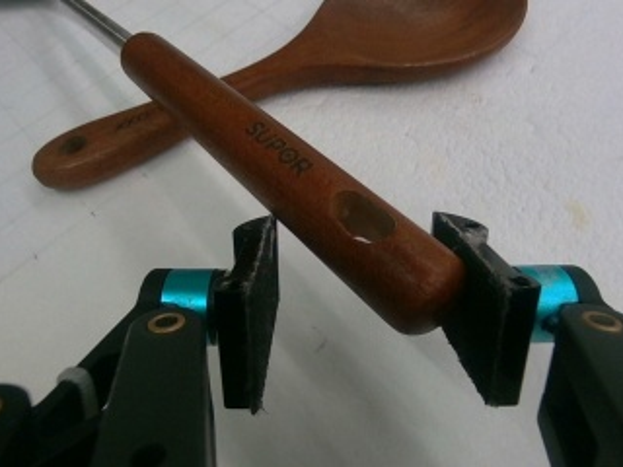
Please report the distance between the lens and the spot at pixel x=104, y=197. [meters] 0.159 m, roughly.
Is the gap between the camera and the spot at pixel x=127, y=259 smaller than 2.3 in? No
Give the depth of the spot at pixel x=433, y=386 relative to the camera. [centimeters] It's about 12.1 cm away.
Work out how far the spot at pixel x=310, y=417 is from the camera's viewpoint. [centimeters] Maybe 12.0 cm.
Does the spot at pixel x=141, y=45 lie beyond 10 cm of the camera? Yes
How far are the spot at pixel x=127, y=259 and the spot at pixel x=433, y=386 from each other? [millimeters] Close to 108 mm.
